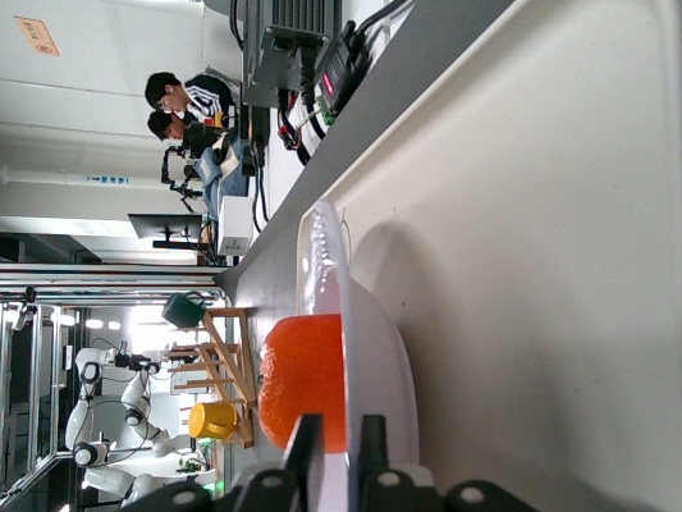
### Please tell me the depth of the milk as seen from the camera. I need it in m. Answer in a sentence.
The camera can't see the milk from here.

### Can you see the orange? True or false?
true

### What's the camera depth reading for the spot at pixel (x=411, y=65)? I need it in m. Answer in a sentence.
The range from the camera to the spot at pixel (x=411, y=65) is 0.248 m.

### What's the distance from my viewpoint to the spot at pixel (x=613, y=172)? I need it in m. Answer in a sentence.
The distance from the camera to the spot at pixel (x=613, y=172) is 0.116 m.

